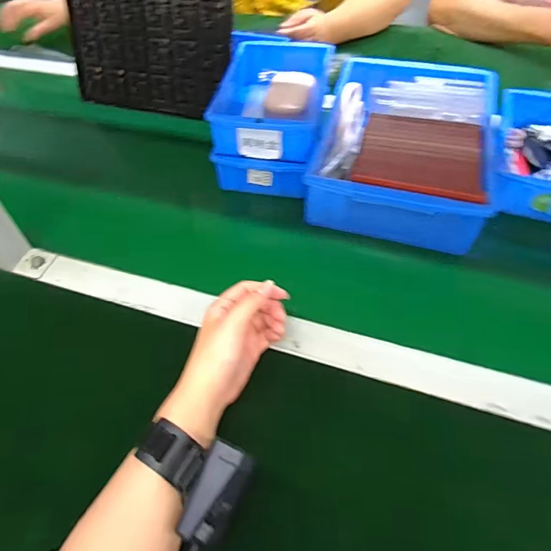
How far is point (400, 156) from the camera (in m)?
0.534
